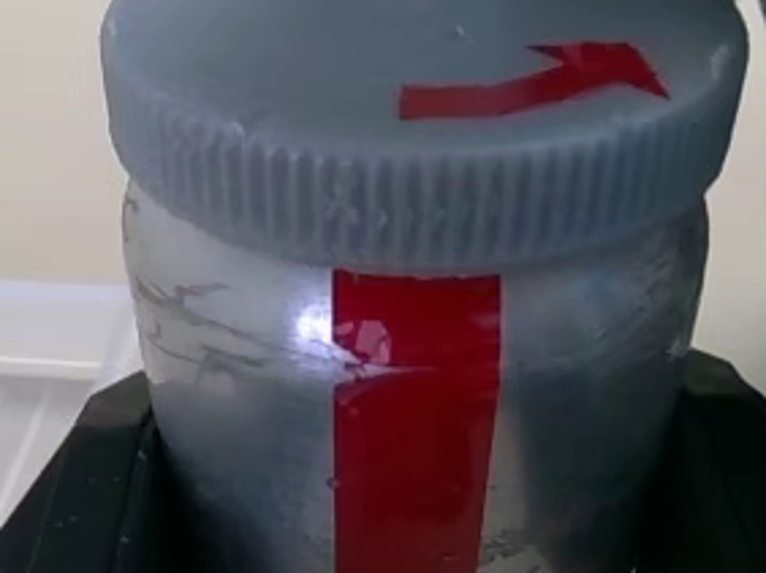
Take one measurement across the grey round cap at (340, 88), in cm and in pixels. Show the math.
Physical size ≈ 4.6 cm
Opposite edges: (107, 88), (740, 88)
Apparent size = 740 - 107 = 633 px
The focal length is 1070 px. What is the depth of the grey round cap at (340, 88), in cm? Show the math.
Depth = focal length · physical size / apparent size = 1070 · 4.6 / 633 = 7.8 cm
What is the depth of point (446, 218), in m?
0.070
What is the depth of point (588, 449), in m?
0.086
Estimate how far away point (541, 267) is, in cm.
7.4
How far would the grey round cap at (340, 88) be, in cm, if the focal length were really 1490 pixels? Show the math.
Depth = focal length · physical size / apparent size = 1490 · 4.6 / 633 = 10.8 cm
